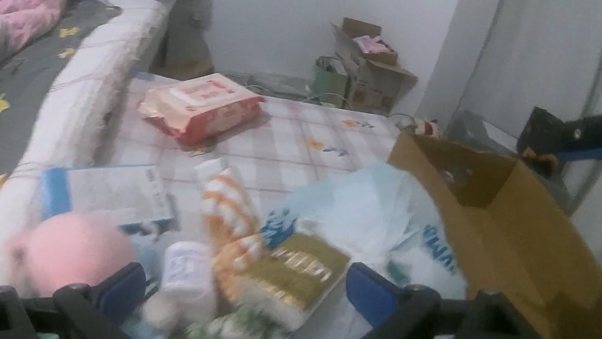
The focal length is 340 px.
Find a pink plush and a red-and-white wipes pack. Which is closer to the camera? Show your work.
Pink plush: pixel (73, 251), depth: about 20.4 cm
Red-and-white wipes pack: pixel (202, 106), depth: about 49.1 cm
Depths: 20.4 < 49.1
Closer to the camera: pink plush
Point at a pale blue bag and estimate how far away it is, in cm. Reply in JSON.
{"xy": [362, 214], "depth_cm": 29.4}
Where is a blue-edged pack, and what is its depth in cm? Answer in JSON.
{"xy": [105, 196], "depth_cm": 32.4}
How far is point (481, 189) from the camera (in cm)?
50.0
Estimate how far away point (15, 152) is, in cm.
33.6
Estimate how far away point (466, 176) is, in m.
0.476
